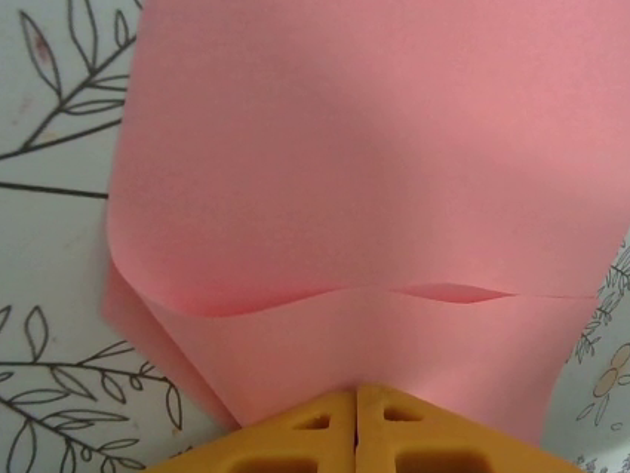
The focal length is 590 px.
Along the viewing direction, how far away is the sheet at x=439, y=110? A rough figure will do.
3 in
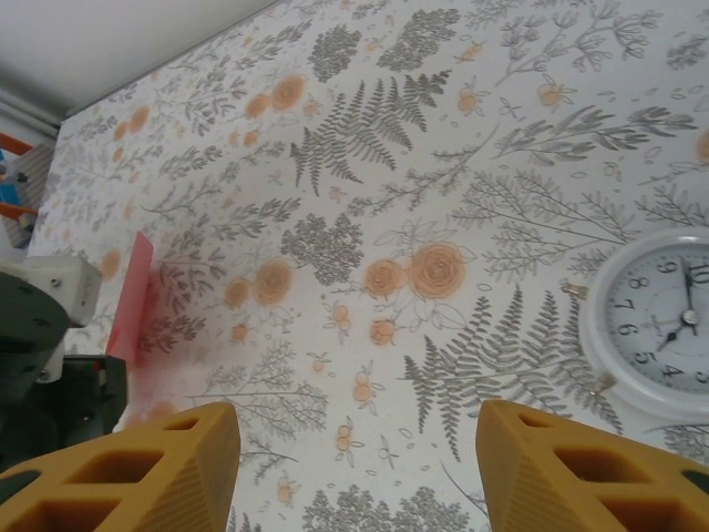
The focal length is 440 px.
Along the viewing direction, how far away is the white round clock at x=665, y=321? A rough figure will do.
8 in
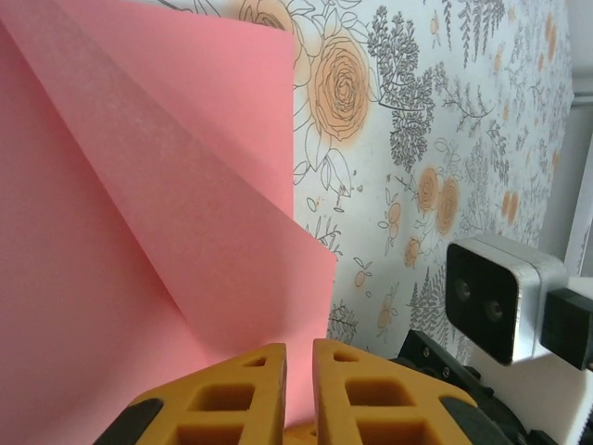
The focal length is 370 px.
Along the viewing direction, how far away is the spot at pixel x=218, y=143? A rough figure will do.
4 in
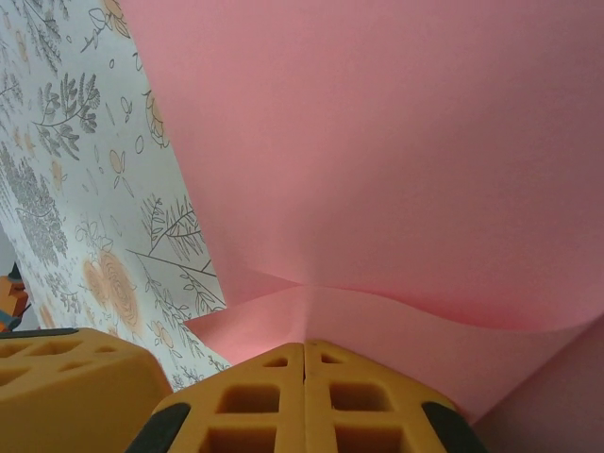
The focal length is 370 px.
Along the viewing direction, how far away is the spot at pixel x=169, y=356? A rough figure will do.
7 in
